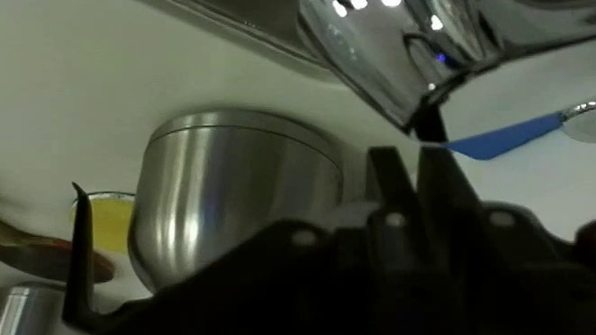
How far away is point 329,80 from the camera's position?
1.470 feet

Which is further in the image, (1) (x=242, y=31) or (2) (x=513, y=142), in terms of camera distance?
(2) (x=513, y=142)

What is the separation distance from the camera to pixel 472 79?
0.441 ft

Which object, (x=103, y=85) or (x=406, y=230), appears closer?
(x=406, y=230)

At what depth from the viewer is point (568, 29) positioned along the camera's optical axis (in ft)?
0.441

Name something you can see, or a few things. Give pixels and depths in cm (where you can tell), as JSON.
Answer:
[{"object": "steel jug", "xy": [235, 190], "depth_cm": 46.8}, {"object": "blue sponge", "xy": [501, 138]}]

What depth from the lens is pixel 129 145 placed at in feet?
1.792

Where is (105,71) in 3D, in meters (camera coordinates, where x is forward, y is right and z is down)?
(0.454, -0.134, -0.067)

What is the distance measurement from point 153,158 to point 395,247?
0.407 m

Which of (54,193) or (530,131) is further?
(54,193)

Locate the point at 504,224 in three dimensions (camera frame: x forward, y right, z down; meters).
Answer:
(0.128, 0.039, 0.011)

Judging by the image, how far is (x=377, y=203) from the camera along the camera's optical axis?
5.79 inches

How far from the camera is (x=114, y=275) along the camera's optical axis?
0.877 meters

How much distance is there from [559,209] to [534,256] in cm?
33.1

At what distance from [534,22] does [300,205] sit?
35.7 centimetres

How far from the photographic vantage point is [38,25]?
412mm

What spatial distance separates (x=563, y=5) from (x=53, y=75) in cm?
39.9

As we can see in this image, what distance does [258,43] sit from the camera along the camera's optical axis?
42.3cm
